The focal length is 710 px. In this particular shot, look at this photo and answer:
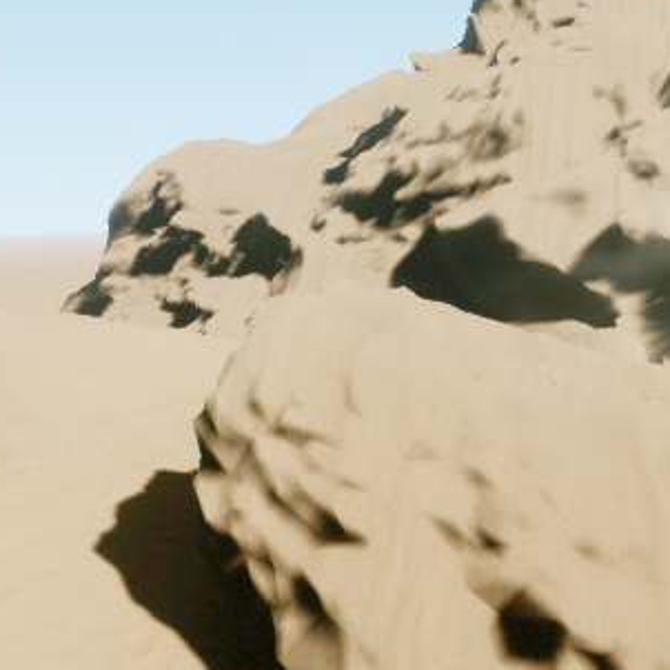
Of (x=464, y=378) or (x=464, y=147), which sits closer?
(x=464, y=378)

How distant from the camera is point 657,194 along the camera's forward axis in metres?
36.0

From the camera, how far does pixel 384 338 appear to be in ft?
26.6

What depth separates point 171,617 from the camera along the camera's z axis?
8.54 metres

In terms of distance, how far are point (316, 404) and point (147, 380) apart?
11879mm

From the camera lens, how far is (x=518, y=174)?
4502 cm

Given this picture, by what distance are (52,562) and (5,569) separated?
24.3 inches

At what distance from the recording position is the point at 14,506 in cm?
1006

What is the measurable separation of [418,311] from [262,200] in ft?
173

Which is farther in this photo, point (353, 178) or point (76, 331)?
point (353, 178)

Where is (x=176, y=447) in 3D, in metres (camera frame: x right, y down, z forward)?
(-3.29, 2.34, 14.25)

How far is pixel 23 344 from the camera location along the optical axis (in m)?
19.3

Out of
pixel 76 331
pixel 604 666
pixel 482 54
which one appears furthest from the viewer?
pixel 482 54

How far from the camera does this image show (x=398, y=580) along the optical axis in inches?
256

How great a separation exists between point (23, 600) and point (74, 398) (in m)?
7.79

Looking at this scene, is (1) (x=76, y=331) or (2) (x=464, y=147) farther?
(2) (x=464, y=147)

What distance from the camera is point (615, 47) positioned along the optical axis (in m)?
46.7

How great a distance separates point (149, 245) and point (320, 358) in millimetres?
59463

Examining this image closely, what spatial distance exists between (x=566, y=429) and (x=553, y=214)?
33.3 meters

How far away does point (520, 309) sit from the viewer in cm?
3961

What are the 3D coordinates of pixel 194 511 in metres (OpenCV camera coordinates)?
(-2.38, 2.98, 11.48)

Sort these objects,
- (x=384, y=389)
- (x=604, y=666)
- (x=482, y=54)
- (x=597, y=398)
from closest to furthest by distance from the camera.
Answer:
1. (x=604, y=666)
2. (x=384, y=389)
3. (x=597, y=398)
4. (x=482, y=54)

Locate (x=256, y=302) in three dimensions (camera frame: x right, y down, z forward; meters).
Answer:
(-5.73, -2.03, 51.06)
